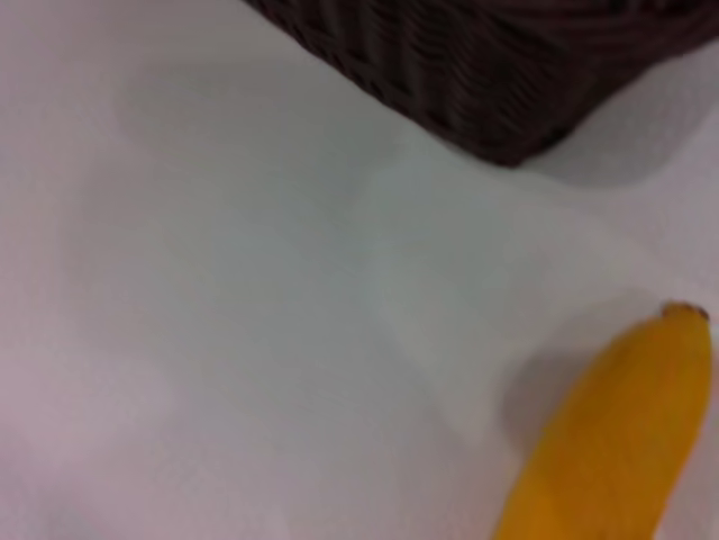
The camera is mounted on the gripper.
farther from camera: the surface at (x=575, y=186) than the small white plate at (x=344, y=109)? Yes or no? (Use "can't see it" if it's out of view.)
can't see it
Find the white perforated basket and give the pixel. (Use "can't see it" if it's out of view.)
can't see it
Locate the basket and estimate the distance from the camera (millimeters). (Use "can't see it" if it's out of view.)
(x=484, y=68), 201 millimeters
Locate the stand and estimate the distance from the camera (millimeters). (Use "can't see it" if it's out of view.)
can't see it
